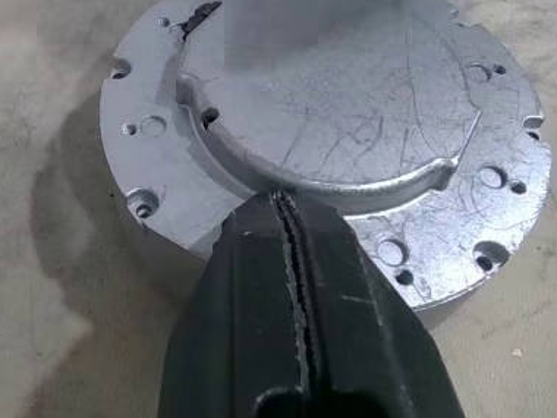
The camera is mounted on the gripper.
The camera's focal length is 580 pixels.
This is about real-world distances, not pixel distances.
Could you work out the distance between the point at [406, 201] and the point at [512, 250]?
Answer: About 2.0 centimeters
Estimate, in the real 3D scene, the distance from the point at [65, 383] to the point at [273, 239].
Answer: About 6.4 centimeters
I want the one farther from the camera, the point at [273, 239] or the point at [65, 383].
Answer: The point at [65, 383]
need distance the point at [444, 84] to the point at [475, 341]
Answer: About 5.7 centimeters
